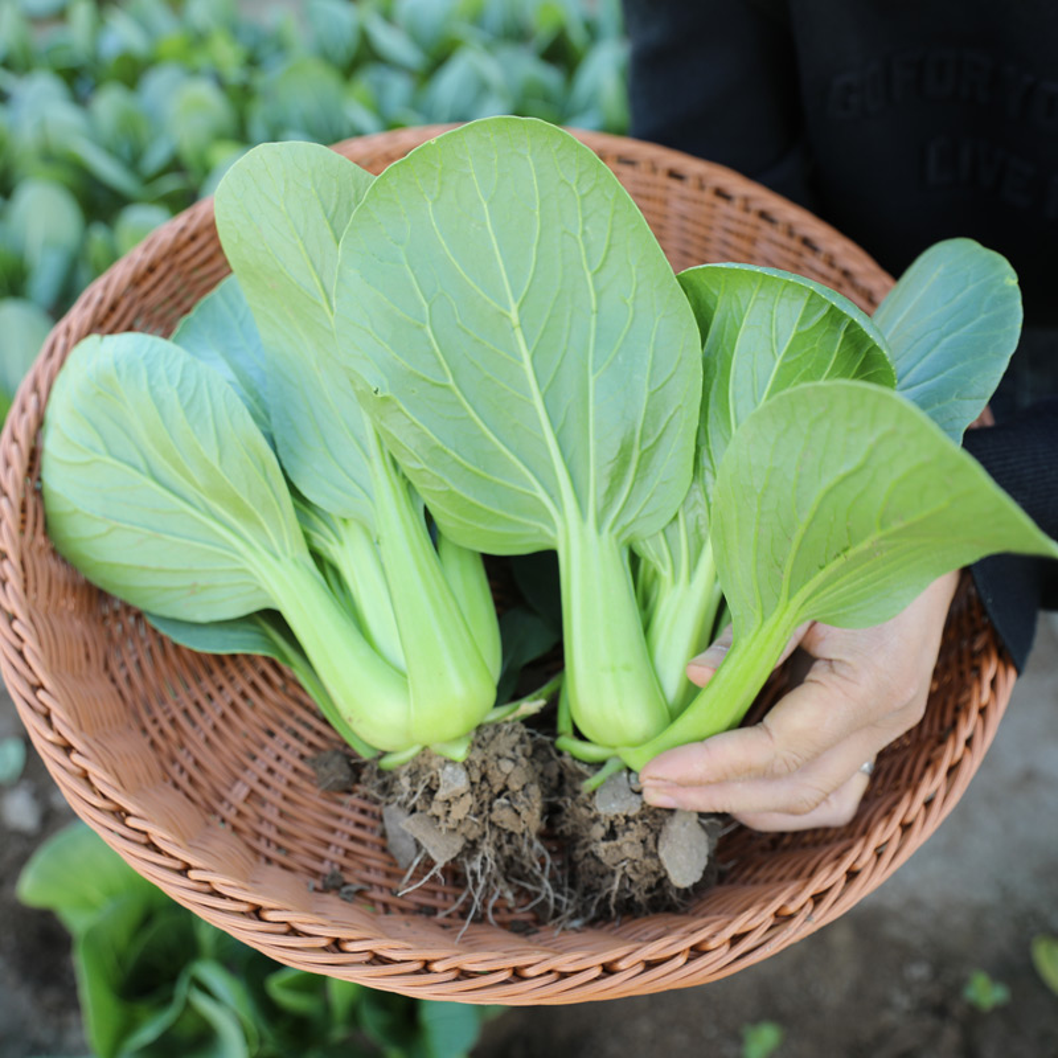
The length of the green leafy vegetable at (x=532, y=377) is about 200 mm.
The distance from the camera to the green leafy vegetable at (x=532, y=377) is 458 mm.
